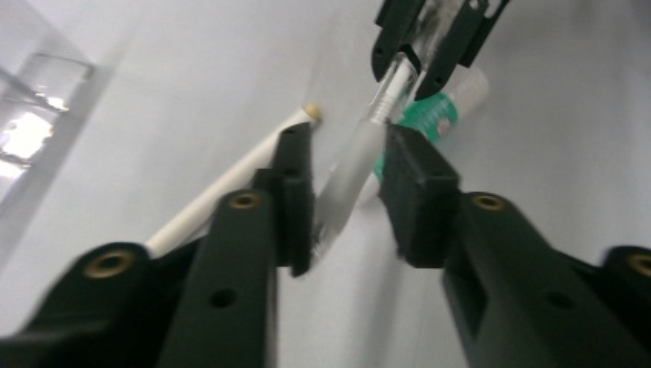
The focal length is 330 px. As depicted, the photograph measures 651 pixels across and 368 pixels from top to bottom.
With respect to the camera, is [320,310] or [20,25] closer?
[320,310]

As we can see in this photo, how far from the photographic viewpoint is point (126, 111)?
0.225 m

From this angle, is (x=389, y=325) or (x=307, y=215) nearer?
(x=307, y=215)

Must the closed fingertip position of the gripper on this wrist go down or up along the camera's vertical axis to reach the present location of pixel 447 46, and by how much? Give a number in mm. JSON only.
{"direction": "up", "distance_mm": 47}

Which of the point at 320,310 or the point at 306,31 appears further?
the point at 306,31

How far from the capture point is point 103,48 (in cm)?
24.9

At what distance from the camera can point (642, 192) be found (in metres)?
0.169

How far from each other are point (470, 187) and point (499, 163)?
0.074ft

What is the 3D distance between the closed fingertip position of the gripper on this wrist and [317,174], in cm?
8.5

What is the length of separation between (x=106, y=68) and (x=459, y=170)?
253mm

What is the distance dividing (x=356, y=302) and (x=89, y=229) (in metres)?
0.162

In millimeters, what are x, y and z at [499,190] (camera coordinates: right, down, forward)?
(93, 4, 177)

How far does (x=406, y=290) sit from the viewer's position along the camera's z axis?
6.51 inches

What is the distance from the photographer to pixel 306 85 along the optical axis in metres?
0.216

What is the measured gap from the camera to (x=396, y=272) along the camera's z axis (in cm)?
16.9

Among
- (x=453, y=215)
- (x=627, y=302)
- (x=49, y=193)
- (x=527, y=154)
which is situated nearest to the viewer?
(x=627, y=302)

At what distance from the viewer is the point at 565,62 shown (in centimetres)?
20.1

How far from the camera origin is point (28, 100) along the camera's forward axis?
22.7cm

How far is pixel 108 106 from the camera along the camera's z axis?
22.8 centimetres

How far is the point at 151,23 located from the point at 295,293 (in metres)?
0.229

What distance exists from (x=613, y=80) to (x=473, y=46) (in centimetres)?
12.9

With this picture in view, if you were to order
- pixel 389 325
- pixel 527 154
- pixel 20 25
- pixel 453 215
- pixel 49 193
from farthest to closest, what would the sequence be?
pixel 20 25
pixel 49 193
pixel 527 154
pixel 389 325
pixel 453 215

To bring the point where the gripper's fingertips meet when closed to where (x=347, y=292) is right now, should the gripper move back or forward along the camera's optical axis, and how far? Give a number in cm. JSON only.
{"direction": "forward", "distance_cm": 6.1}

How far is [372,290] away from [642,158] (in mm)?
159

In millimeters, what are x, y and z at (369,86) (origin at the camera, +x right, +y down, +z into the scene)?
(27, -62, 210)

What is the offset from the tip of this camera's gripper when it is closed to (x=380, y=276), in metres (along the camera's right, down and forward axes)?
(0.023, 0.052, 0.061)

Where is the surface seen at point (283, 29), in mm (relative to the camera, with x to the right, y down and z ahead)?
(-30, -109, 235)
